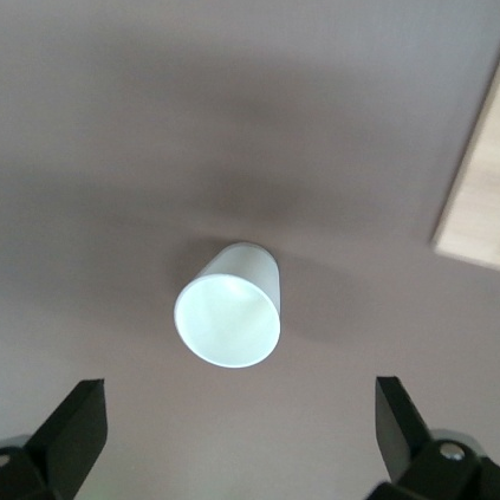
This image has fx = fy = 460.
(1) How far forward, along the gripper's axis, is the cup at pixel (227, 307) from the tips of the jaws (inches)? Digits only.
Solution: 8.7
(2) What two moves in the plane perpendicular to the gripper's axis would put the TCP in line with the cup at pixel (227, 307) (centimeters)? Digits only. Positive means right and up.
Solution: -2.4, -4.2
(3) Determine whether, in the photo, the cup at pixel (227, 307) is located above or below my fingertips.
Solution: above
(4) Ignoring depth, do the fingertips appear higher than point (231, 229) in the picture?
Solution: no
